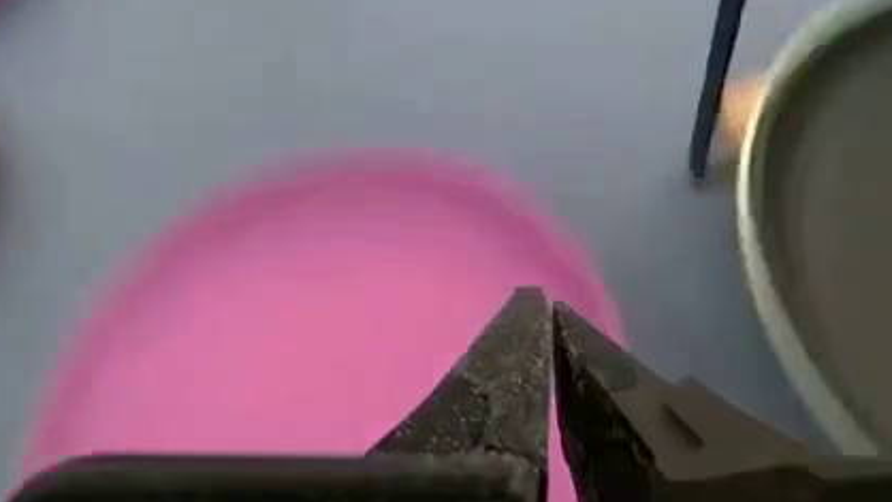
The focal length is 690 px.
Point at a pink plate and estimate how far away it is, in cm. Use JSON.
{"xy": [289, 321], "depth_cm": 25.6}
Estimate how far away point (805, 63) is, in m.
0.216
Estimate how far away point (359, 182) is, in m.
0.273
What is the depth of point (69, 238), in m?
0.295
